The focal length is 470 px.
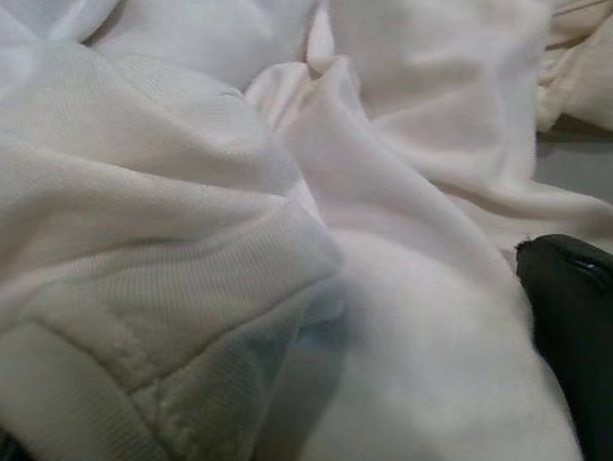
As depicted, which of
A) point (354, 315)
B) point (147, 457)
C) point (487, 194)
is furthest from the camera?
point (487, 194)

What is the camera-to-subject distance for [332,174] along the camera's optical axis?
10.0 cm

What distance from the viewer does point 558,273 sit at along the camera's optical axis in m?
0.079

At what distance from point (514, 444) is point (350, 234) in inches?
1.81

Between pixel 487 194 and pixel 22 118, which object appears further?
pixel 487 194

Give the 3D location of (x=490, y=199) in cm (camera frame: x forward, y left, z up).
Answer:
(10.6, -4.3, 0.7)

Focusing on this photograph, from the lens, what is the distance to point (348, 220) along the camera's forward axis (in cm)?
9.7

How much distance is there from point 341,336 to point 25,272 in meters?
0.048

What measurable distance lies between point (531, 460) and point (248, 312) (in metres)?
0.049

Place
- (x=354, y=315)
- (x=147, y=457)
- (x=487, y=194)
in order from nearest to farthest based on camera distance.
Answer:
(x=147, y=457), (x=354, y=315), (x=487, y=194)

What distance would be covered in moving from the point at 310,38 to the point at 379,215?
5.8 cm

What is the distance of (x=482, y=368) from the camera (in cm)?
7.8

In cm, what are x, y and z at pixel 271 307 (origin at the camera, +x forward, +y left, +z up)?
(6.5, 0.5, -1.1)

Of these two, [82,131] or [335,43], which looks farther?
[335,43]

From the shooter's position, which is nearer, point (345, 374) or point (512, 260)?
point (345, 374)

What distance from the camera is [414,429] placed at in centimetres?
7.2

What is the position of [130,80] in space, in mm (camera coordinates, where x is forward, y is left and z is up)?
(73, 28, 24)

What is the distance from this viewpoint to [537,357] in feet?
0.257

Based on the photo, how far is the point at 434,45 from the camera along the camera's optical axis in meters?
0.114

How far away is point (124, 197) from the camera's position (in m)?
0.063

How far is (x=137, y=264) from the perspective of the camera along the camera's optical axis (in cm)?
6.2

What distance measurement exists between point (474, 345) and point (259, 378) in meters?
0.040

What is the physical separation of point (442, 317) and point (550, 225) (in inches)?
1.76
